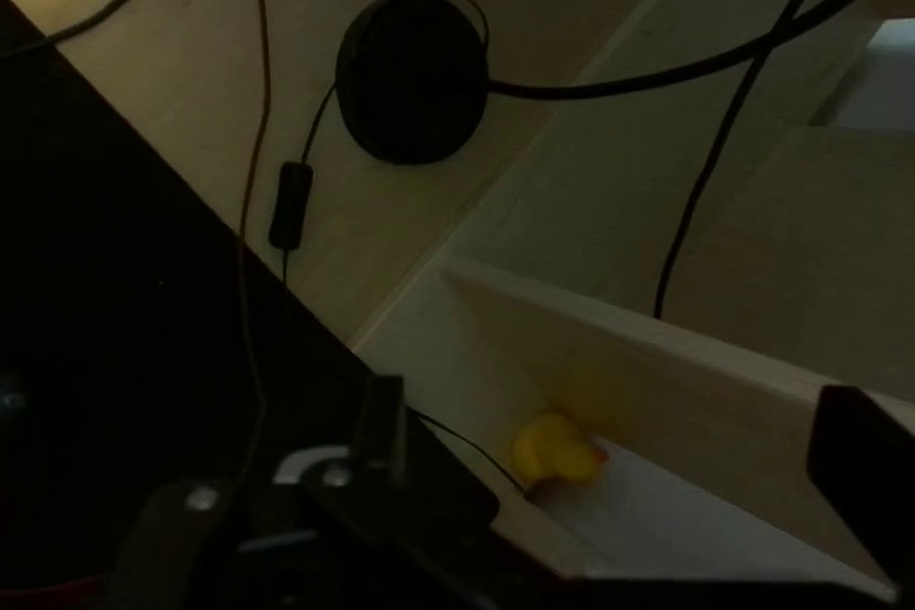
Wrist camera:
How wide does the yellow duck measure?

Around 71mm

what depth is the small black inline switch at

Around 519mm

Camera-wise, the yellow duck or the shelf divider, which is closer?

The shelf divider

